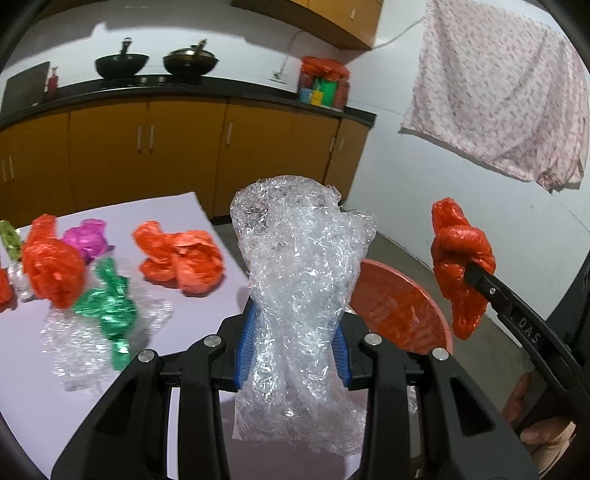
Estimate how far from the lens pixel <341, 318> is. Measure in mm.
94

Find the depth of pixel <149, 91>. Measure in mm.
634

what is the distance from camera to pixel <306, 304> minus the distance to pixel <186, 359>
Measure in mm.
33

